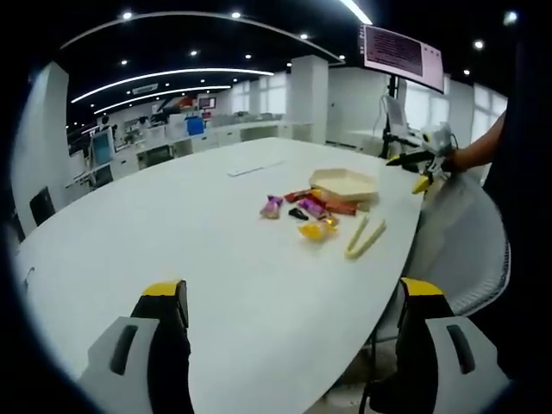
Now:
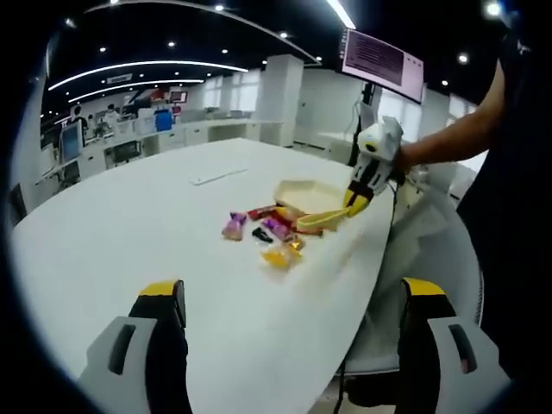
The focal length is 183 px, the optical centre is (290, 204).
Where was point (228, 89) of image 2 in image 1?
[256, 93]
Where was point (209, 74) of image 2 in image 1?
[235, 80]
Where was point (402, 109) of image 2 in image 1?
[429, 103]
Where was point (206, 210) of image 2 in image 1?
[244, 196]
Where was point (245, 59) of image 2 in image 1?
[269, 63]
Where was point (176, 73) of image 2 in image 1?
[202, 81]
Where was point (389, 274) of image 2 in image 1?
[420, 252]
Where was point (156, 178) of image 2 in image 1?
[193, 173]
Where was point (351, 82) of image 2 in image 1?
[376, 78]
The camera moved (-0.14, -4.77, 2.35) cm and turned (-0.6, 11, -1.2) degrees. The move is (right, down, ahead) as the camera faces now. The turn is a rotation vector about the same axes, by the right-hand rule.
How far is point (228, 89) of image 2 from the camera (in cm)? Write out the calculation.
Match in image 1: (256, 93)
Lens distortion: too large to triangulate
Estimated depth ≈ 533.4 cm
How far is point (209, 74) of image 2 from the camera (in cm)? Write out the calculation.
Match in image 1: (235, 80)
Lens distortion: too large to triangulate
Estimated depth ≈ 521.1 cm
